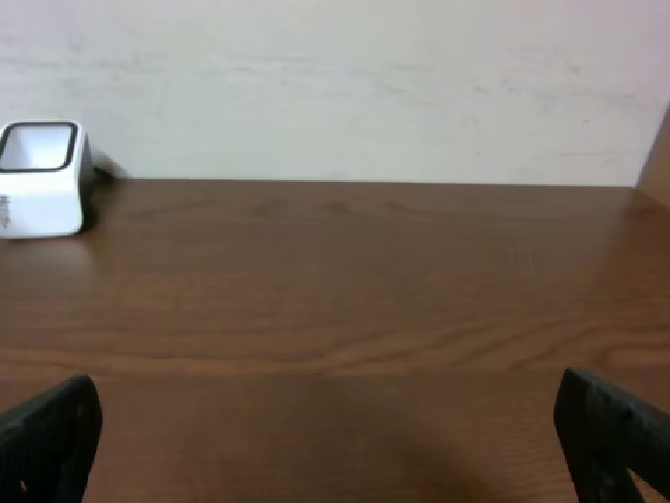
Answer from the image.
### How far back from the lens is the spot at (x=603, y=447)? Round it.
~3 inches

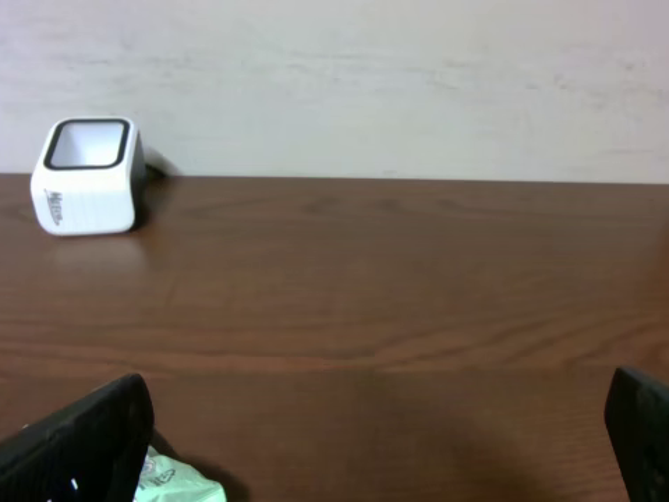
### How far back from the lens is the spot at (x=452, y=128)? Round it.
~23 inches

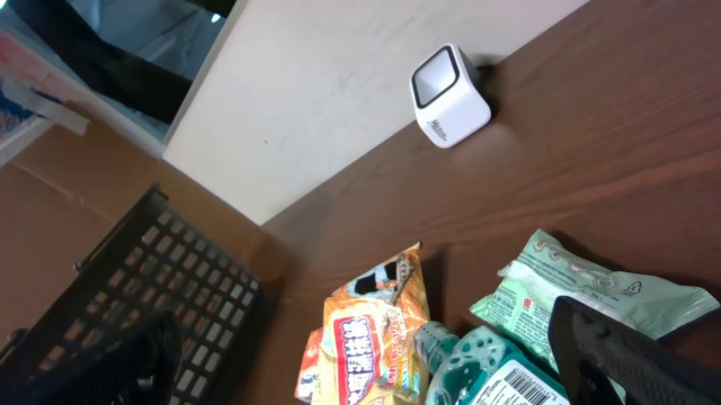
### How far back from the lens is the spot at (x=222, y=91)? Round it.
~31 inches

